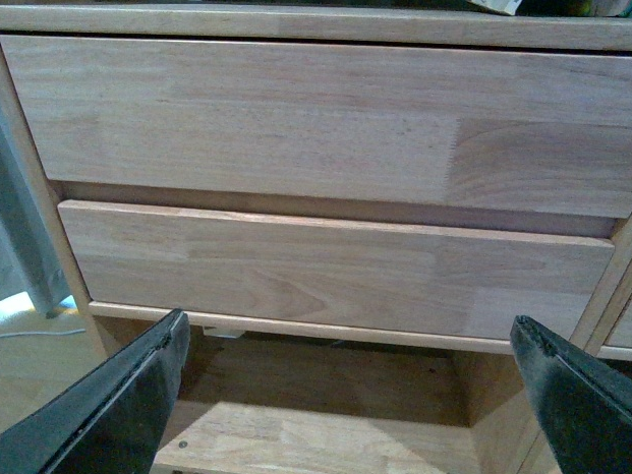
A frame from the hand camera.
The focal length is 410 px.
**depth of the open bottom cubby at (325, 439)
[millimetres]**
711 mm

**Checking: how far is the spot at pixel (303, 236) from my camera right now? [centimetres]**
40.6 cm

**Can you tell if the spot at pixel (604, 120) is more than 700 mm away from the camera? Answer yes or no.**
no

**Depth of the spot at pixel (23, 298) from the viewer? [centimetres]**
120.2 cm

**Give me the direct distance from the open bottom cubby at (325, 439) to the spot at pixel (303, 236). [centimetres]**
47.3 cm

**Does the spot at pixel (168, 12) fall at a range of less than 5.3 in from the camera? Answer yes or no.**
no

